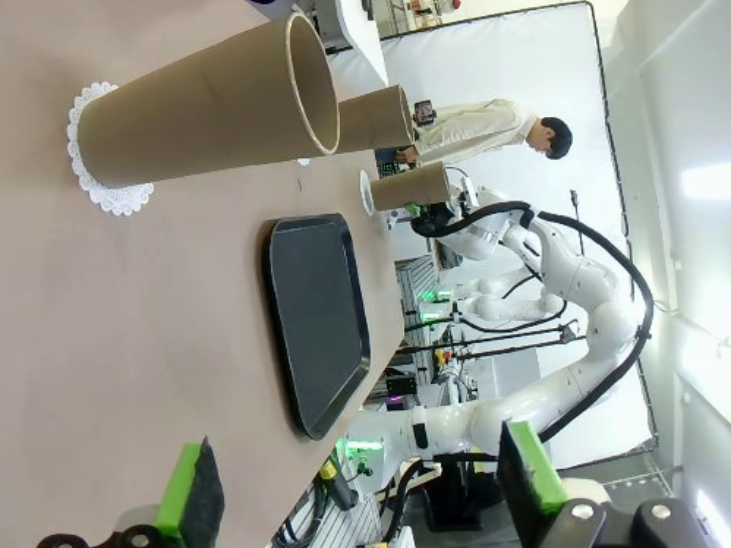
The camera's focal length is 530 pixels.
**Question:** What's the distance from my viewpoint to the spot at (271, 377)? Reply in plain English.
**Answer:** It's about 0.545 m away.

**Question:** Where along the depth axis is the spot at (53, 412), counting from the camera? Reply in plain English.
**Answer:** 0.255 m from the camera.

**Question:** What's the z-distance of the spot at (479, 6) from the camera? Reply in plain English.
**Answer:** Close to 4.583 m.

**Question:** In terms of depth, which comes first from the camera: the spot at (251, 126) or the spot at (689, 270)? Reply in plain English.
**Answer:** the spot at (251, 126)

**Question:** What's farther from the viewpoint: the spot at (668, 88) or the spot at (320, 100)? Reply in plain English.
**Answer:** My answer is the spot at (668, 88).

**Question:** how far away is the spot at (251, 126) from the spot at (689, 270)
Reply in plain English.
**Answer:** Just about 3.807 m.

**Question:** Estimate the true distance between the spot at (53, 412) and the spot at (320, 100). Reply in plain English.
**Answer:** Approximately 0.250 m.

